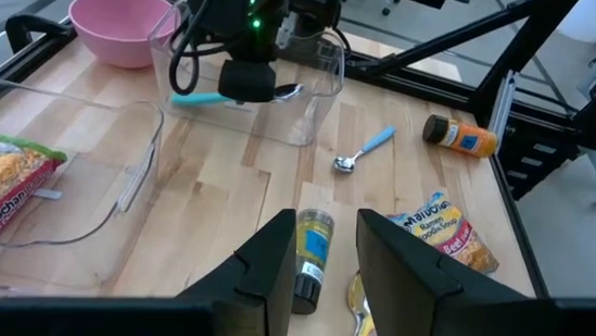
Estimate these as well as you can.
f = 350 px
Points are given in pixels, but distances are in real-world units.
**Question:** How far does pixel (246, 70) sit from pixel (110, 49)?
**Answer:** 23.7 cm

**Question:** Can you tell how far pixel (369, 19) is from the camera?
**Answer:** 292.6 cm

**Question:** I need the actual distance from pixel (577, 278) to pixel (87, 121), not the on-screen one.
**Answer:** 203.1 cm

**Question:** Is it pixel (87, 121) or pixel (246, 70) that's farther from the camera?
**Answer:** pixel (87, 121)

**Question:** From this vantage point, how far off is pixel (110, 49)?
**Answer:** 48.3 cm

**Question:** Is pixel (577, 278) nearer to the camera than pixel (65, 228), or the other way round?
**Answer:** pixel (65, 228)

